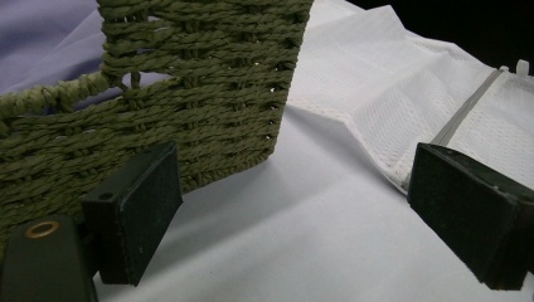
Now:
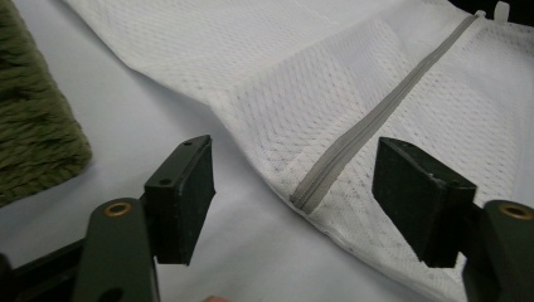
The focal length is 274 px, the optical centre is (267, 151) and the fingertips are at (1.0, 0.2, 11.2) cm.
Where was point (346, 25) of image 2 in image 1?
[404, 74]
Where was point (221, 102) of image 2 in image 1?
[349, 120]
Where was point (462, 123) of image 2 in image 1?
[506, 148]
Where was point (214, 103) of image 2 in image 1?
[345, 121]
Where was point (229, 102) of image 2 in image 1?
[354, 121]
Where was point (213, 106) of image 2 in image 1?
[345, 123]
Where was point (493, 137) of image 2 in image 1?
[532, 159]
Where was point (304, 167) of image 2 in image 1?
[408, 165]
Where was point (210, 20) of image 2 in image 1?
[305, 67]
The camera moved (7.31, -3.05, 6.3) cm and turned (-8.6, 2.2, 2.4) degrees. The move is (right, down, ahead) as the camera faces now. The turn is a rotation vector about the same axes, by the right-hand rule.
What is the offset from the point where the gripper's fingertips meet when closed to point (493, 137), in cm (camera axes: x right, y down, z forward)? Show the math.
Same point in image 1: (532, 159)
Lens distortion: small
Without the rotation = (532, 159) rotated by (8.6, -2.2, -2.4) degrees = (514, 108)
Shift in y = 108 - 137 = -29 px
Pixels from centre = 108 - 151 = -43 px
Depth = (focal length · move down - pixels from centre · move ahead) / shift = (274 · (-3.05) - (-43) · 6.3) / (-29) = (-835.7 - (-270.9)) / (-29) = -564.8 / (-29) = 19.5 cm
Right of the camera ≈ 16.3 cm
Down from the camera ≈ -1.0 cm
Offset = (right, down, depth) - fingertips = (16.3, -1.0, 19.5) - (1.0, 0.2, 11.2) = (15.3, -1.2, 8.3) cm
Between the fingers? no
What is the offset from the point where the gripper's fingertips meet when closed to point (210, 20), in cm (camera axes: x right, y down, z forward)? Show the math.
Same point in image 1: (305, 67)
Lens distortion: small
Without the rotation = (305, 67) rotated by (8.6, -2.2, -2.4) degrees = (292, 19)
Shift in x = 292 - 210 = 82 px
Pixels from centre = 292 - 267 = 25 px
Depth = (focal length · move right - pixels from centre · move ahead) / shift = (274 · 7.31 - 25 · 6.3) / 82 = (2002.94 - 157.5) / 82 = 1845.44 / 82 = 22.5 cm
Right of the camera = (x - centre x) · depth / focal length = (210 - 267) · 22.5 / 274 = -4.7 cm
Down from the camera = (y - centre y) · depth / focal length = (20 - 151) · 22.5 / 274 = -10.8 cm
Offset = (right, down, depth) - fingertips = (-4.7, -10.8, 22.5) - (1.0, 0.2, 11.2) = (-5.7, -11.0, 11.3) cm
Between the fingers? no
